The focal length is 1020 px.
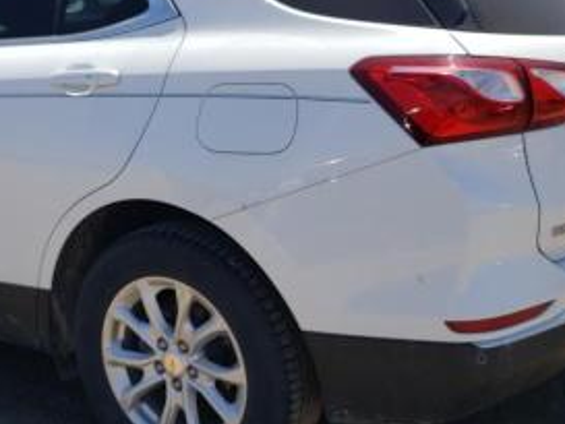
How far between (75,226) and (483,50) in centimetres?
130

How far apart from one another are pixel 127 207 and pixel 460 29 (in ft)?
3.56

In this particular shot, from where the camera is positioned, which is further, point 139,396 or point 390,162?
point 139,396

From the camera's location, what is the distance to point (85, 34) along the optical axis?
309cm

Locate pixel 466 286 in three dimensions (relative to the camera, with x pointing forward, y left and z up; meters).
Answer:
(2.56, -0.44, -0.18)

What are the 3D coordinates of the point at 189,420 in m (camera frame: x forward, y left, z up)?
(3.05, 0.28, -0.62)

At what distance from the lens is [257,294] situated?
2787mm

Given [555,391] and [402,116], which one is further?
[555,391]

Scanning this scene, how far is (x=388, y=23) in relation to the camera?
2667 mm

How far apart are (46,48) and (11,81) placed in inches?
6.0

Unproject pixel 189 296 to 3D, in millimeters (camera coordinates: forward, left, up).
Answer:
(2918, 266, -242)

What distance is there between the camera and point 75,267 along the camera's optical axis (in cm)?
319

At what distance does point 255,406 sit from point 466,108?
100 centimetres

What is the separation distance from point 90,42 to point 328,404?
1274 millimetres

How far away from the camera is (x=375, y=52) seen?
8.52 ft

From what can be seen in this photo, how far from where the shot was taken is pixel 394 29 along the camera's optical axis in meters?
2.64

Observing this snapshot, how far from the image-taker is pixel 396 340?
105 inches

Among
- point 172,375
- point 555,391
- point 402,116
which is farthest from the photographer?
point 555,391

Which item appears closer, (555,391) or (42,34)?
(42,34)

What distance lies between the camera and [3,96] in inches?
124

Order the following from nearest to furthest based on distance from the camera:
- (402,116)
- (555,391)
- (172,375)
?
(402,116)
(172,375)
(555,391)

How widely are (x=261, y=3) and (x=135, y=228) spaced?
0.78 metres

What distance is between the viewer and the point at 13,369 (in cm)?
401
